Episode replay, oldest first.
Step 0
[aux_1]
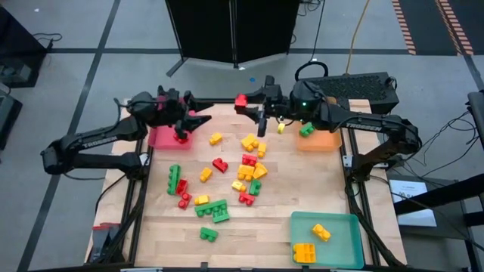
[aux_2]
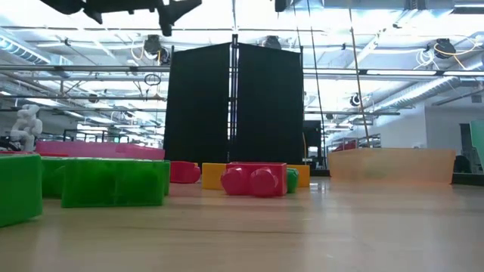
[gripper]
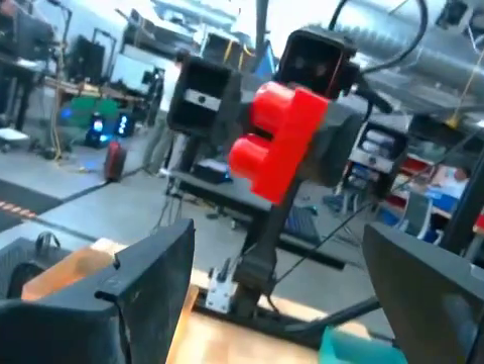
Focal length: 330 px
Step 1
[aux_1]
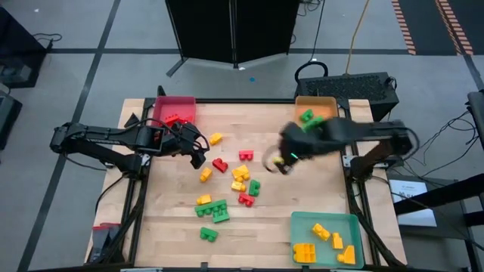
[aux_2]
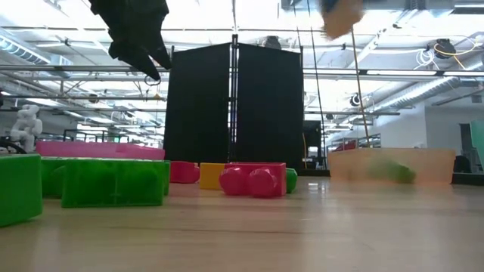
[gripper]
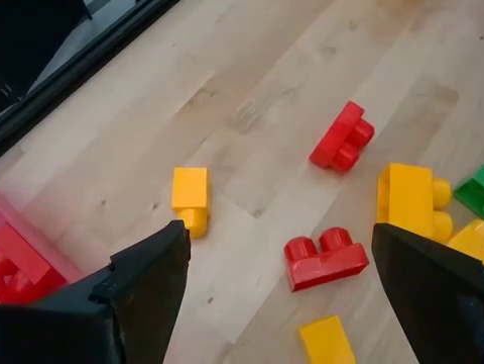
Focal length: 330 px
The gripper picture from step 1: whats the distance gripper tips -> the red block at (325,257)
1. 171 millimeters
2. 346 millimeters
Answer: 1.
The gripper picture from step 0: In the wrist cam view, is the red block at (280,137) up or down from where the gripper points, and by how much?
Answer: up: 19 millimeters
